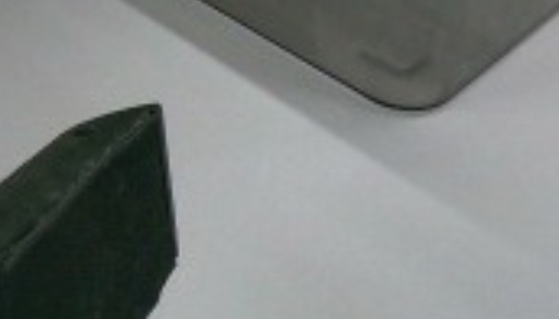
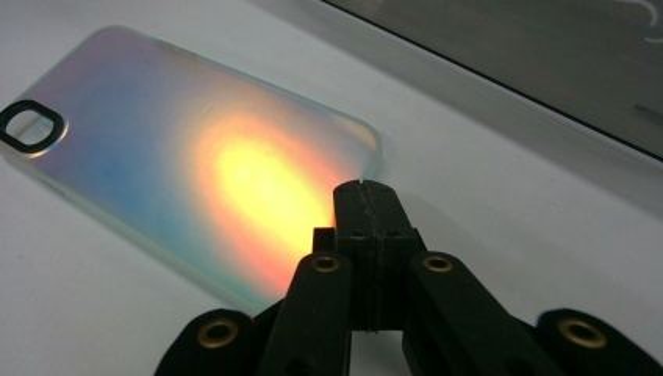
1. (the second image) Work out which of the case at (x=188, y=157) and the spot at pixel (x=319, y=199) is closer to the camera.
The spot at pixel (x=319, y=199).
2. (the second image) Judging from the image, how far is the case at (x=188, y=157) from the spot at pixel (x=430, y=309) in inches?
4.3 inches.
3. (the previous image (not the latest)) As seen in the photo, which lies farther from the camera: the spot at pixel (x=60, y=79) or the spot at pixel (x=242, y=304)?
The spot at pixel (x=60, y=79).
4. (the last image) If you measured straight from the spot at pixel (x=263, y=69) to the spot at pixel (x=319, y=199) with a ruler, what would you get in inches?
3.0 inches.
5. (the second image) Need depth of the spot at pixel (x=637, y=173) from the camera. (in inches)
4.6 inches.
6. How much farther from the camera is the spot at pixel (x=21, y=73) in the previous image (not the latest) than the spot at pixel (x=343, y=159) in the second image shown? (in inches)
5.1 inches.
